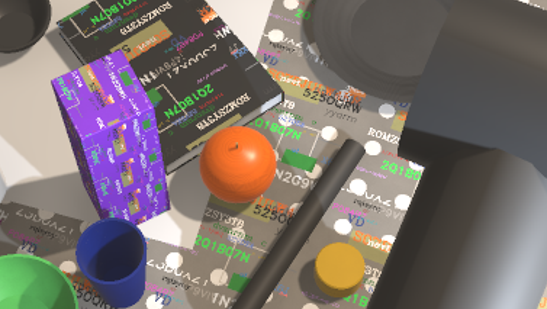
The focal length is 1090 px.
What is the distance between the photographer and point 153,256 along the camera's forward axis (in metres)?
1.130

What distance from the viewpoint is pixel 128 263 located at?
1114 mm

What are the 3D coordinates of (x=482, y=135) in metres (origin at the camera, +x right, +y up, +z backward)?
(0.104, 0.010, -0.557)

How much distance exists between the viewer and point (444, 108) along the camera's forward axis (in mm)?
559

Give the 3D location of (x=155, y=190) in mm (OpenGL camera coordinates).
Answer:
(-118, -37, -1099)

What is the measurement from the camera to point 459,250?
0.553 m

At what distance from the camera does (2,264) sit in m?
1.092

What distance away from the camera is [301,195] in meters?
1.163

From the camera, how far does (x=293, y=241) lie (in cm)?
111.2

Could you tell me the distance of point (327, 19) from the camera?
49.16 inches

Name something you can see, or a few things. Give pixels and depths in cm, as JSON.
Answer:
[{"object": "book", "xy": [176, 58], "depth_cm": 121.3}, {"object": "plate", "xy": [385, 19], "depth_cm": 126.2}]
